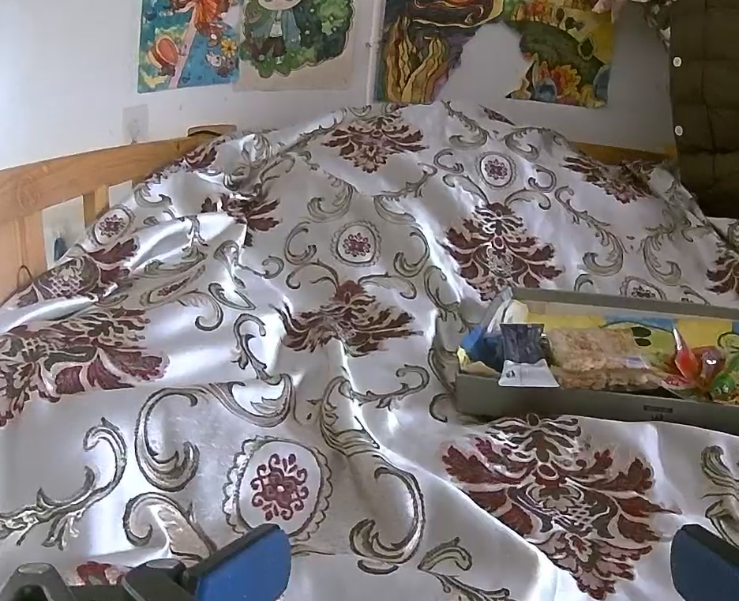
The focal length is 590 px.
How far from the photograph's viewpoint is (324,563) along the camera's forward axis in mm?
261

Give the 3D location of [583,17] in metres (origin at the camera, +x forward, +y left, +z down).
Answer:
(1.186, -0.451, -0.668)

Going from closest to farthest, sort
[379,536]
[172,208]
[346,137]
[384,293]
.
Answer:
1. [379,536]
2. [384,293]
3. [172,208]
4. [346,137]

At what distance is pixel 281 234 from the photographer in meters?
0.78

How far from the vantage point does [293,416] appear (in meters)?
0.42

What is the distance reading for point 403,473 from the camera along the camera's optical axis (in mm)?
337

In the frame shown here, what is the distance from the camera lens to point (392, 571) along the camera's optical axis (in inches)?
10.23

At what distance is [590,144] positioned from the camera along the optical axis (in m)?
1.24

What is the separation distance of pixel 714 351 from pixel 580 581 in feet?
1.00

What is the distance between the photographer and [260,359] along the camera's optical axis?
0.49 meters

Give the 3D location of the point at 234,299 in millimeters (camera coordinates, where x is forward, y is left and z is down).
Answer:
(541, 125, -3)

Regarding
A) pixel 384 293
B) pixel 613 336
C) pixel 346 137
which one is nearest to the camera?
pixel 613 336

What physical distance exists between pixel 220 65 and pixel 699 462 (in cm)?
124.5

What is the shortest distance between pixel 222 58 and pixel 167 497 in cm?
116.5

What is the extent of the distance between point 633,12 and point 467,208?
2.648 ft

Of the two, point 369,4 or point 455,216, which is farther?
point 369,4

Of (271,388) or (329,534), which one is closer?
(329,534)

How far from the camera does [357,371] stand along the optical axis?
1.636ft

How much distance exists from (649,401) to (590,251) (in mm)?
406

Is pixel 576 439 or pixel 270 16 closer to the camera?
pixel 576 439

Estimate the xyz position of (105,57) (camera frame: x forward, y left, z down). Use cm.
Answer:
(124.5, 65.5, -59.7)

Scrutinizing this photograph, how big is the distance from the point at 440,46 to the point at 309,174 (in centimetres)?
59.7

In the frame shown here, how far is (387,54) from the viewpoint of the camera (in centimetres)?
123.7
